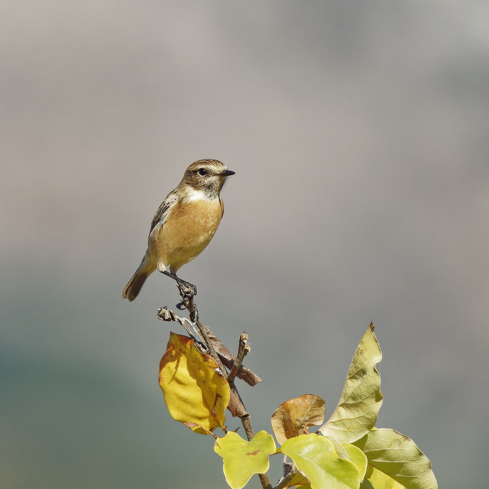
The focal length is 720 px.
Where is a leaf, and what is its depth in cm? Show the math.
Location: (358, 394)
Edges: (344, 442), (372, 324)
Apparent size = sqrt((372 - 344)^2 + (442 - 324)^2) = 121 px
Real size ≈ 8.5 cm
Distance = focal length * real size / apparent size = 720 * 8.5 / 121 = 50.6 cm
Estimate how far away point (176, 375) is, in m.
0.527
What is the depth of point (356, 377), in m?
0.508
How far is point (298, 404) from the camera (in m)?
0.520
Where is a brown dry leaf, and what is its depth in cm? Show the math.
Location: (297, 416)
Edges: (273, 432), (323, 400)
Apparent size = sqrt((323 - 273)^2 + (432 - 400)^2) = 59 px
Real size ≈ 4.3 cm
Distance = focal length * real size / apparent size = 720 * 4.3 / 59 = 52.5 cm
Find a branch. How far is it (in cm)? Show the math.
Location: (240, 356)
Edges: (231, 382), (246, 334)
Apparent size = sqrt((246 - 231)^2 + (382 - 334)^2) = 50 px
Real size ≈ 3.6 cm
Distance = focal length * real size / apparent size = 720 * 3.6 / 50 = 51.8 cm
